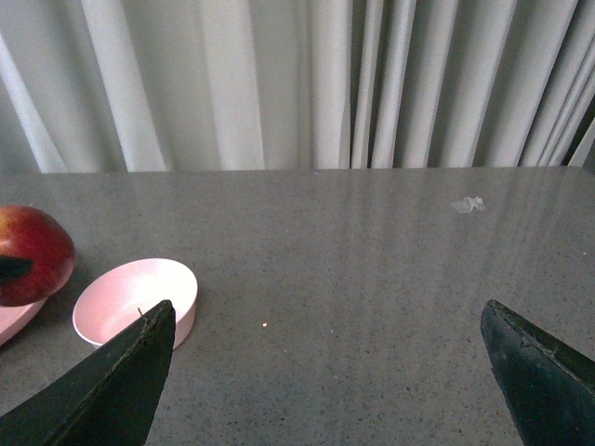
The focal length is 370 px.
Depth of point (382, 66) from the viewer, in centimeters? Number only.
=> 61.6
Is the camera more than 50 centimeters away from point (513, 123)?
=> yep
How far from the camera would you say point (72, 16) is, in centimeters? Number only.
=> 59.1
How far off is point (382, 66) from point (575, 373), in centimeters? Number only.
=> 62.7
